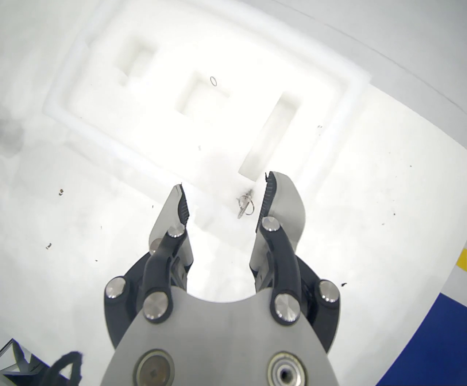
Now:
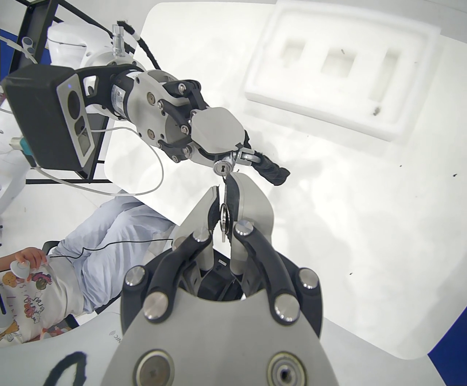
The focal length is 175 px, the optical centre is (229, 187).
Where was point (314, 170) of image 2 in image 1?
hidden
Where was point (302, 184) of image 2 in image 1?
hidden
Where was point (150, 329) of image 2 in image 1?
on the gripper
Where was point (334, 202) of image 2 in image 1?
hidden
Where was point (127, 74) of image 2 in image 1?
out of view
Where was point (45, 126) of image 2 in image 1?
out of view
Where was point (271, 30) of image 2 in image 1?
[102, 16]
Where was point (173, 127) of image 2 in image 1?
out of view
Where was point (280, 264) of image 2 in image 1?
on the gripper
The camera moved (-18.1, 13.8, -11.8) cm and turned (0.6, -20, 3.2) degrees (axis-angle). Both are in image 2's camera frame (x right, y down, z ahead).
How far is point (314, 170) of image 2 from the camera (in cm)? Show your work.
Match in image 1: hidden, so can't triangulate
Depth by eye ≈ 36.5 cm
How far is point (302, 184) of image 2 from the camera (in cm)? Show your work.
Match in image 1: hidden, so can't triangulate
Depth by eye ≈ 37.5 cm
